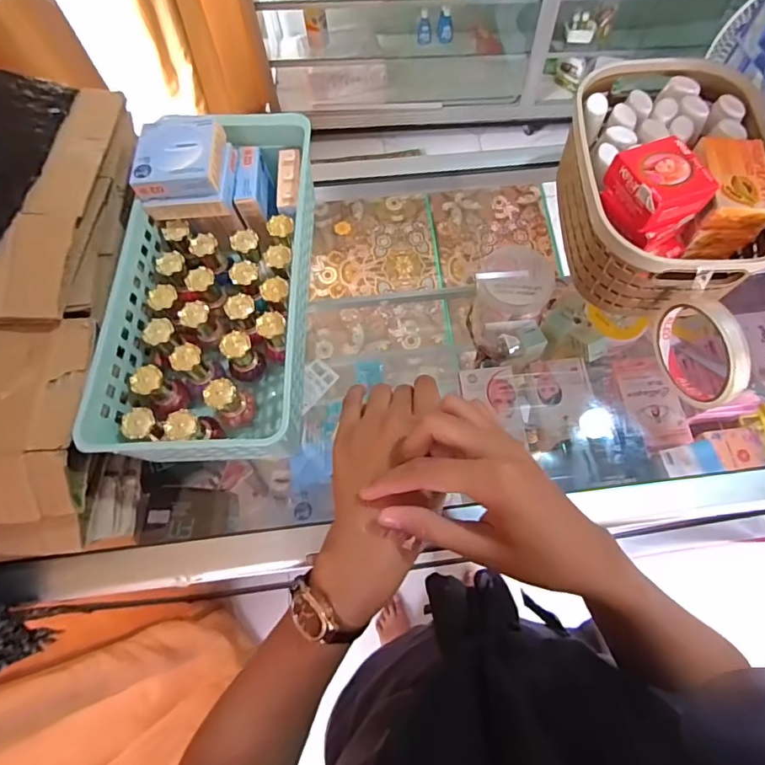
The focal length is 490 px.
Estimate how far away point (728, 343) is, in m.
0.38
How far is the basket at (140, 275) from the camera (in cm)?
40.7
